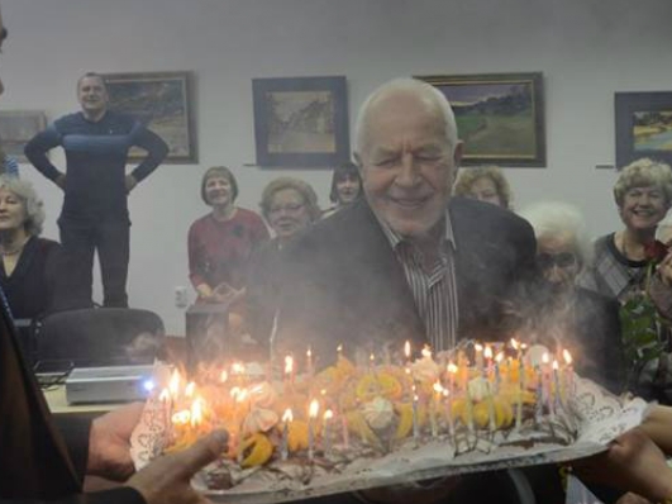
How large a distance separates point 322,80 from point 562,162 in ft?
5.68

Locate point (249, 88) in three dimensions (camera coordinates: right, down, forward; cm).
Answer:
(-60, -115, 745)

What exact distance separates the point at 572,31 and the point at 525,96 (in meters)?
0.51

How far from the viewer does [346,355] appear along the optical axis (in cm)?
229

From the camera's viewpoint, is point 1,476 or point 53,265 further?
point 53,265

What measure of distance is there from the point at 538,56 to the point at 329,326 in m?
4.82

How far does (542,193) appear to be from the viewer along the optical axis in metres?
6.77

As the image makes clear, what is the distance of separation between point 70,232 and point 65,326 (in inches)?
125

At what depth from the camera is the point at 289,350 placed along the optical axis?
2393 millimetres

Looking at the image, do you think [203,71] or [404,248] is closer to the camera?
[404,248]

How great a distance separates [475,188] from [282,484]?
297 cm

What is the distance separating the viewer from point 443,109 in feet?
7.23

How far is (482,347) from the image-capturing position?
7.03ft

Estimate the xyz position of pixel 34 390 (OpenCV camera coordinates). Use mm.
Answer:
(-363, 167, 1323)

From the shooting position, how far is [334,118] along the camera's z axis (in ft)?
23.7

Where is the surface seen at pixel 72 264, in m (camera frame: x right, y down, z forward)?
(-1.20, 0.05, 4.99)

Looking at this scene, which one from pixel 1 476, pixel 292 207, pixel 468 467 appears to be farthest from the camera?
pixel 292 207

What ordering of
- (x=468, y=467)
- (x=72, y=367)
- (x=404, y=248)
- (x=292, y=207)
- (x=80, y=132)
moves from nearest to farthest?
1. (x=468, y=467)
2. (x=404, y=248)
3. (x=72, y=367)
4. (x=292, y=207)
5. (x=80, y=132)

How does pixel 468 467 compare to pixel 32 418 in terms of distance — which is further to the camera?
pixel 468 467

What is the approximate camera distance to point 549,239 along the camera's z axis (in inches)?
140

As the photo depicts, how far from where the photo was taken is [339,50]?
7121 millimetres

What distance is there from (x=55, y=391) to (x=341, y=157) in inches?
149

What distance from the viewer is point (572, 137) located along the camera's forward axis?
22.1ft
